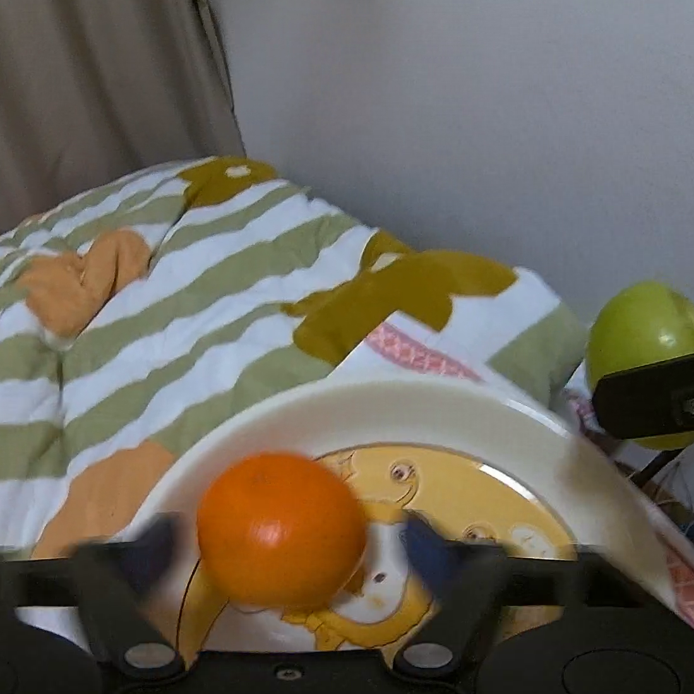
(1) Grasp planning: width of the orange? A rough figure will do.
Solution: 0.05m
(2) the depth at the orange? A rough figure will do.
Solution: 0.13m
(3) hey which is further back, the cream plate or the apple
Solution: the cream plate
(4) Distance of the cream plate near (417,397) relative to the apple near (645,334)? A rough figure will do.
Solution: 0.10m
